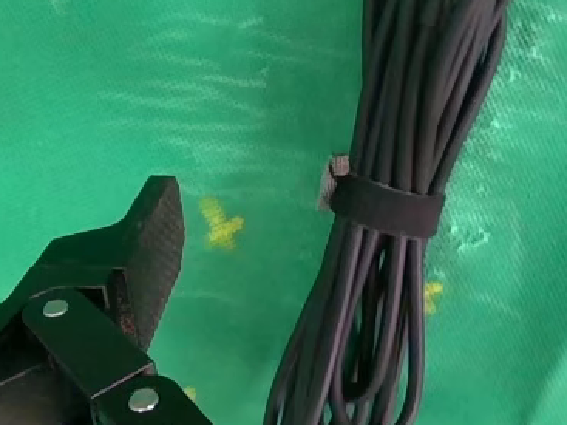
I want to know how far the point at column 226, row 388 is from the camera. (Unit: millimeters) 221 millimetres
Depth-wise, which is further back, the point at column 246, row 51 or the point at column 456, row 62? The point at column 246, row 51
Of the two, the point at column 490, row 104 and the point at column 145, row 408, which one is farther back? The point at column 490, row 104
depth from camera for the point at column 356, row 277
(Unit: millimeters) 182 millimetres
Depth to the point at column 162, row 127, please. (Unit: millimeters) 196 millimetres
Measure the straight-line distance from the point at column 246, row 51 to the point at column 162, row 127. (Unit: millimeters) 33 millimetres
